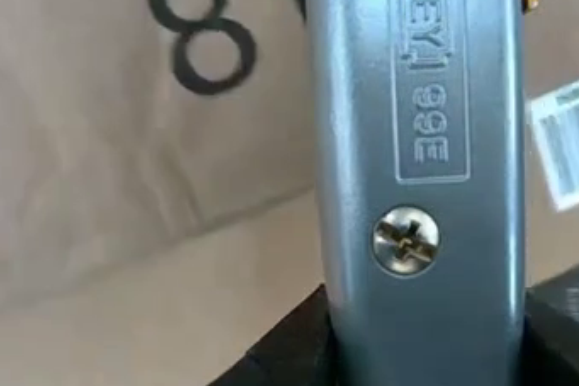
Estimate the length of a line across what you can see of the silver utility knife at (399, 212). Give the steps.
Physical span ≈ 2.7 cm
Edge pixels: (321, 212), (522, 212)
Span in the image = 522 - 321 = 201 px
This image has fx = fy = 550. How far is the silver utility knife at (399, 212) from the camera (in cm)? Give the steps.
Distance = focal length * physical span / span in the image = 550 * 2.7 / 201 = 7.4 cm
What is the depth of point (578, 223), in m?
0.248
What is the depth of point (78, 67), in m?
0.188
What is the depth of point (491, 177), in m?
0.072
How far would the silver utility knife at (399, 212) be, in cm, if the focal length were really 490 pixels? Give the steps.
Distance = focal length * physical span / span in the image = 490 * 2.7 / 201 = 6.6 cm
